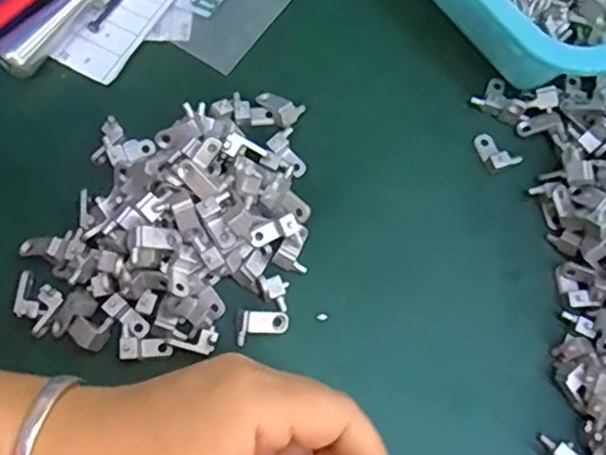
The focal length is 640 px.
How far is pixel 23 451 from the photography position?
0.693 feet

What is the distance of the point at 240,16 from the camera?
1.175ft

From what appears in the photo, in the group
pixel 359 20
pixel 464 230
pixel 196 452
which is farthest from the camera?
pixel 359 20

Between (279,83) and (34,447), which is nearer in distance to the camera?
(34,447)

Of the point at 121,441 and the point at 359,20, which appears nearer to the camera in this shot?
the point at 121,441

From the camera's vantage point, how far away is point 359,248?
318 millimetres

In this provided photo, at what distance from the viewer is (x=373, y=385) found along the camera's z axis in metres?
0.305

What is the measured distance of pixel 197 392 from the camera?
218 mm

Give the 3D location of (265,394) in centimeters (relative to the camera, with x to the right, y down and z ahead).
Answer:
(-1.3, 5.7, 21.7)

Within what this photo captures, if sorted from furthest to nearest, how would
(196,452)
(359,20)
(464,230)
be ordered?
(359,20)
(464,230)
(196,452)

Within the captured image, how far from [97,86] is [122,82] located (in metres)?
0.013

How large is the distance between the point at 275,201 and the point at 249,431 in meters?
0.124

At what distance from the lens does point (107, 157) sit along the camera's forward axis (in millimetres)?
323

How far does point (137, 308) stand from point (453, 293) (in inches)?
6.06

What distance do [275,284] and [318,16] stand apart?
16.0cm

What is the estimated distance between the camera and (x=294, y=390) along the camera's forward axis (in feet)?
0.728

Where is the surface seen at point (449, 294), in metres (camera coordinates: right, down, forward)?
(0.073, 0.033, 0.317)

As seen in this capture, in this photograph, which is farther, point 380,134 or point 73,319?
point 380,134

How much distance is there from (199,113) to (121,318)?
0.110 meters

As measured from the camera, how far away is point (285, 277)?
31.2 centimetres

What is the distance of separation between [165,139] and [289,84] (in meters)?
0.078

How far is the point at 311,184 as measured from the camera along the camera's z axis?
329 millimetres

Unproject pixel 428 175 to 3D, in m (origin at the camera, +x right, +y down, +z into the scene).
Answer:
(0.065, -0.027, 0.332)
